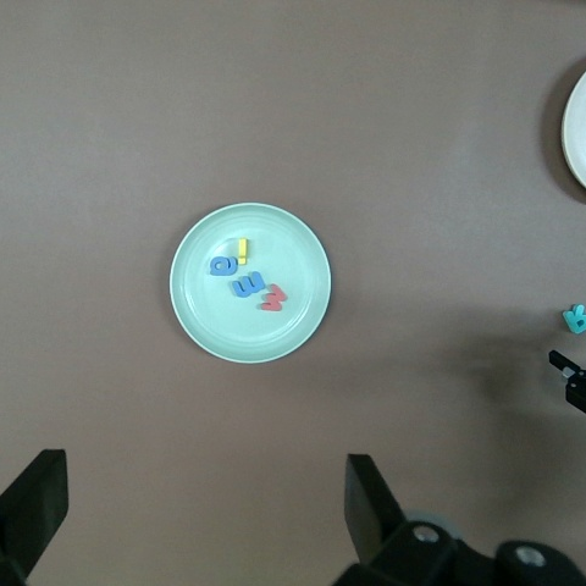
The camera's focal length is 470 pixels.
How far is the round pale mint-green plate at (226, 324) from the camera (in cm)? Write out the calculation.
True size ≈ 20.0 cm
Edges: (250, 203), (250, 363)
Size in the image = 363 − 203 = 160 px
Depth = focal length × true size ÷ size in the image = 470 × 20.0 ÷ 160 = 58.8 cm
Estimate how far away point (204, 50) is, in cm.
57.4
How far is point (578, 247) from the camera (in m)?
0.619
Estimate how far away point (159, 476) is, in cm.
64.5
